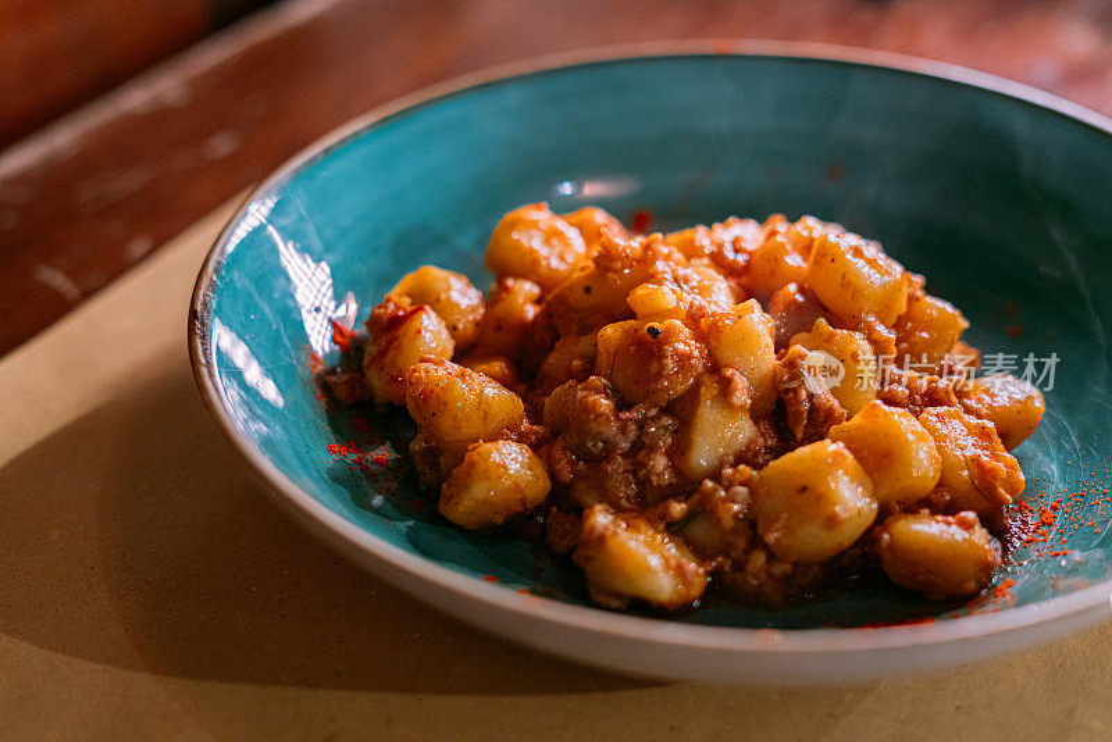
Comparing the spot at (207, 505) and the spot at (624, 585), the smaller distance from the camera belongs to the spot at (624, 585).
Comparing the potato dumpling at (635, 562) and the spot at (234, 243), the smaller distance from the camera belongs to the potato dumpling at (635, 562).
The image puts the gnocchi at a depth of 301 mm.
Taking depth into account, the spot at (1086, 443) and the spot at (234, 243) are 203 mm apart.
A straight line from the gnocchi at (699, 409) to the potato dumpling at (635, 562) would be 40 mm long.
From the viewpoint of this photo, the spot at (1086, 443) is 328 mm away.
